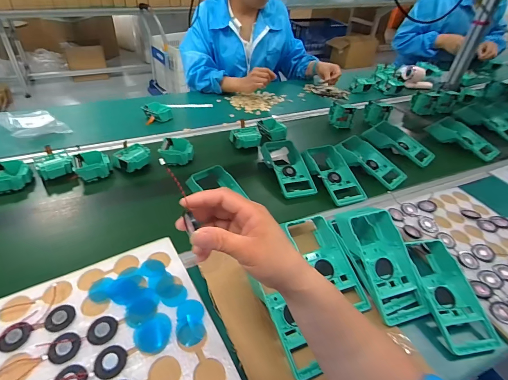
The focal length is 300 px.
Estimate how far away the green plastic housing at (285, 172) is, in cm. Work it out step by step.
Endpoints: (271, 141), (305, 196)
Physical size ≈ 15.9 cm
Apparent size = √((305 - 271)² + (196 - 141)²) = 65 px
Depth = focal length × physical size / apparent size = 300 × 15.9 / 65 = 73.4 cm
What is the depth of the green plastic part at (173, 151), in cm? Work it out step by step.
Endpoints: (157, 151), (193, 151)
Physical size ≈ 9.4 cm
Apparent size = 193 - 157 = 36 px
Depth = focal length × physical size / apparent size = 300 × 9.4 / 36 = 78.3 cm
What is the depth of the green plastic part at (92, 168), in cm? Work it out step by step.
Endpoints: (73, 167), (111, 167)
Physical size ≈ 9.4 cm
Apparent size = 111 - 73 = 38 px
Depth = focal length × physical size / apparent size = 300 × 9.4 / 38 = 74.2 cm
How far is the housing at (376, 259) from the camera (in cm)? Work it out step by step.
Endpoints: (356, 209), (410, 320)
Physical size ≈ 20.7 cm
Apparent size = √((410 - 356)² + (320 - 209)²) = 123 px
Depth = focal length × physical size / apparent size = 300 × 20.7 / 123 = 50.5 cm
